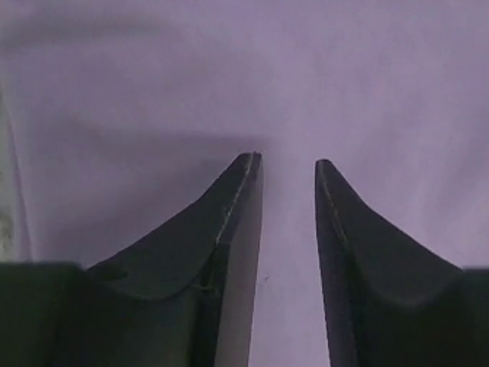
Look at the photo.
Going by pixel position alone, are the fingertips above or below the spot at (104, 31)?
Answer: Below.
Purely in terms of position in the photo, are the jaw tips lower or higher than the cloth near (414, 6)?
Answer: Lower.
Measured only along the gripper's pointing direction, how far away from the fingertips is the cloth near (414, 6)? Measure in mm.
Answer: Around 58 mm.
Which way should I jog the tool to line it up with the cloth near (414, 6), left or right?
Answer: Right.
